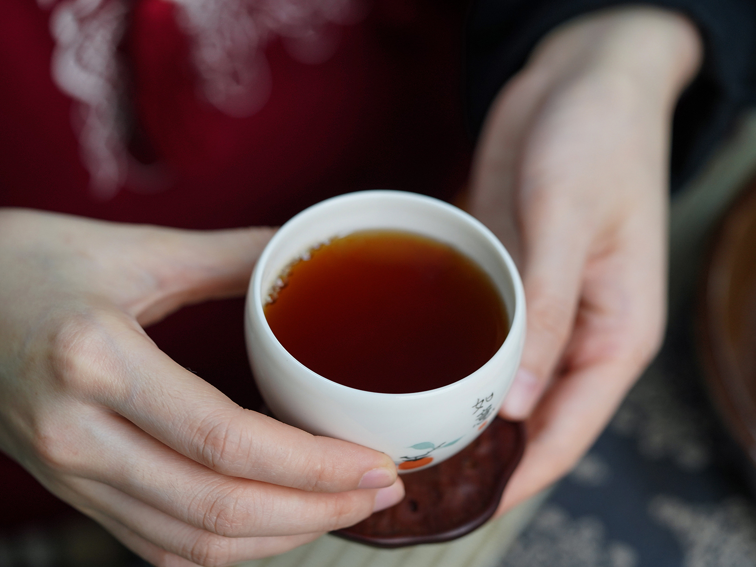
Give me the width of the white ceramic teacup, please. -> ~6.9 cm
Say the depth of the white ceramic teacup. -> ~21.8 cm
